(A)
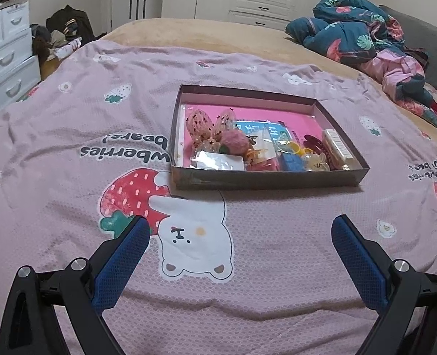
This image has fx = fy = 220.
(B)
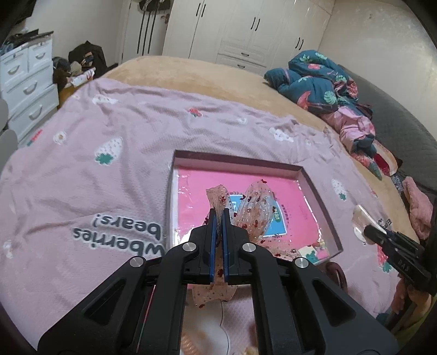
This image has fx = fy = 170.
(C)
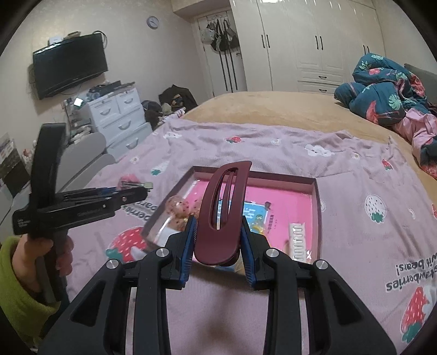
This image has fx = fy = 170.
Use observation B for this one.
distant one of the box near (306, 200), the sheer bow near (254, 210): box
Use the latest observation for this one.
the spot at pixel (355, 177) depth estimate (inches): 13
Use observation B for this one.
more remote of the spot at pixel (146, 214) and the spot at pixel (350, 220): spot at pixel (350, 220)
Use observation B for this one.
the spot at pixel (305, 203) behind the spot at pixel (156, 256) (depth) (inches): 6
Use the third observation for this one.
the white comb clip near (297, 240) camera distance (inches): 9
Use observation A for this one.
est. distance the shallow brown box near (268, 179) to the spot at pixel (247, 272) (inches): 5
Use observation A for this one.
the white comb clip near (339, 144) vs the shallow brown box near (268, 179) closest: shallow brown box
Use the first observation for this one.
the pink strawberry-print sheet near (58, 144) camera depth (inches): 11
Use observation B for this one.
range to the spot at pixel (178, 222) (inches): 9
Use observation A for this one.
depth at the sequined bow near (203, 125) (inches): 12
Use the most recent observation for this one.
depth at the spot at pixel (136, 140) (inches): 56
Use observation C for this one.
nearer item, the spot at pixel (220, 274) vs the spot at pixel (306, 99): spot at pixel (220, 274)
